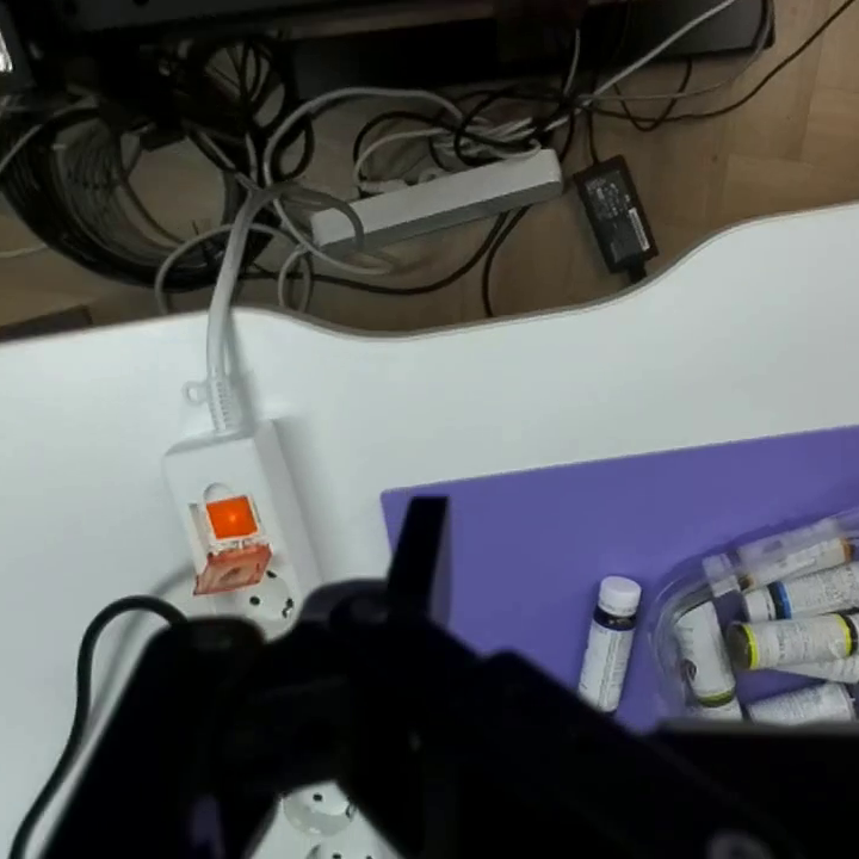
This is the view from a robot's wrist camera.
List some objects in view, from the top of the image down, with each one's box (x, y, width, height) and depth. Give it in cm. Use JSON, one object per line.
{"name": "white power strip", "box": [311, 149, 252, 100], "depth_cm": 106.2}
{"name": "black power adapter", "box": [574, 155, 85, 128], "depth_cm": 110.4}
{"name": "white cable", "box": [205, 190, 75, 244], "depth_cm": 43.8}
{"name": "white power strip", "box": [163, 420, 162, 218], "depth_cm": 43.5}
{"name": "small white bottle", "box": [579, 576, 63, 137], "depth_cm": 47.4}

